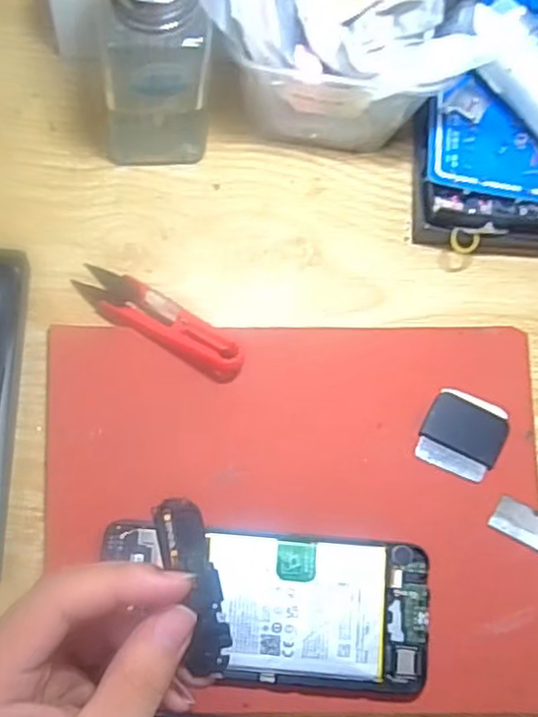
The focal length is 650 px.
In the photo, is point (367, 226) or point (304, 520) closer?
point (304, 520)

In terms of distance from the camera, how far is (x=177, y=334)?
34.2 cm

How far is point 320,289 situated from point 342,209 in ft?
0.166

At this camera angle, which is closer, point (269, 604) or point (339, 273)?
point (269, 604)

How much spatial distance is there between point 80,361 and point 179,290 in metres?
0.065

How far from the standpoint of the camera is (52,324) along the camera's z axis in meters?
0.346

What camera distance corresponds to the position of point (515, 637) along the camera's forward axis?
1.058 feet

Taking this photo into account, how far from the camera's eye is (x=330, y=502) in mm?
334

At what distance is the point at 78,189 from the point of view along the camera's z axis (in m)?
0.376

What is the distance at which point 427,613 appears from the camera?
31.5 cm

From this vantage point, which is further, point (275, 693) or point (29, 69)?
point (29, 69)

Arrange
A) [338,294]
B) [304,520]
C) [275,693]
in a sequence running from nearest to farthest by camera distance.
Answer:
[275,693], [304,520], [338,294]

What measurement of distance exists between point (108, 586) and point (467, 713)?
0.207 meters

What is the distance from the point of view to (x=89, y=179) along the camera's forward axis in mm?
379

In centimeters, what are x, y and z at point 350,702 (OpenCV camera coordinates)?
(4.0, 16.8, 30.0)

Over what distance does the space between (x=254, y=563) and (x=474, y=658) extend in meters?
0.119

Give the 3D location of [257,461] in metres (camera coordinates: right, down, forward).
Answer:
(-0.007, 0.054, 0.334)

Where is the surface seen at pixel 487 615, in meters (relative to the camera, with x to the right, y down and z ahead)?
(0.107, 0.129, 0.324)

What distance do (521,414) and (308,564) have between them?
138 millimetres

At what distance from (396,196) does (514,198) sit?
59 millimetres

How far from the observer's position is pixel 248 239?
382 millimetres

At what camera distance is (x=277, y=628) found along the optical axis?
0.298 meters

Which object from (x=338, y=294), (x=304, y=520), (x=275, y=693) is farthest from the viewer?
(x=338, y=294)
